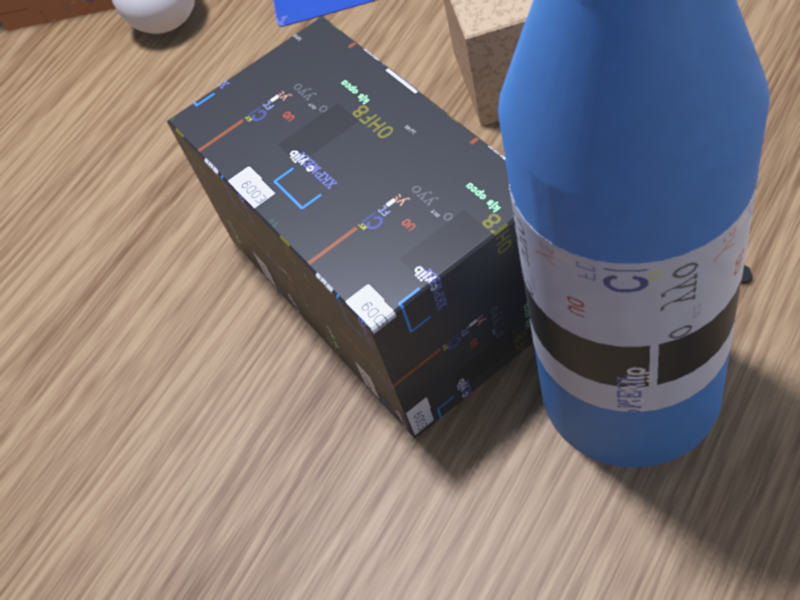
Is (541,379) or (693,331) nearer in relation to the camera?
(693,331)

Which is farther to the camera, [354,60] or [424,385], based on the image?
[354,60]

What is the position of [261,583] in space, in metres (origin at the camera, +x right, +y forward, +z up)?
(-0.045, 0.326, -0.093)

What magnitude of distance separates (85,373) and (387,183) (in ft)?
0.50

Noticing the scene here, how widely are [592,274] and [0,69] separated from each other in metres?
0.38

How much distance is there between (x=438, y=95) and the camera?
43.3 centimetres

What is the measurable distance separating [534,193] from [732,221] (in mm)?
46

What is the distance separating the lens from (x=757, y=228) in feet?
1.20

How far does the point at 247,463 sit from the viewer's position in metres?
0.35

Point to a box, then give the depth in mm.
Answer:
[367,217], 308 mm

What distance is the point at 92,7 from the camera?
1.668ft

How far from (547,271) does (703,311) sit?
0.136 feet

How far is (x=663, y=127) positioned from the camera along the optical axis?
0.20 m

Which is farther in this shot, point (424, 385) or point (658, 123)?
point (424, 385)

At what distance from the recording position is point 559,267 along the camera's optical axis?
243mm

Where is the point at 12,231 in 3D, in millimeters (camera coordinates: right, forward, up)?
(-170, 437, 30)

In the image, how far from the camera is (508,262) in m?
0.31

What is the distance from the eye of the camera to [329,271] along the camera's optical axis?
0.982 ft
